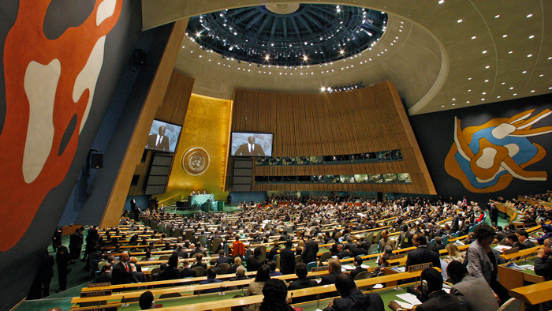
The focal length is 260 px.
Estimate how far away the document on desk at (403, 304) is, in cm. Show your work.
Edges: (393, 300), (413, 306)
True size ≈ 23.7 cm
Size in the image = sqrt((413 - 393)^2 + (306 - 300)^2) = 21 px
Depth = focal length * true size / size in the image = 260 * 23.7 / 21 = 293.4 cm
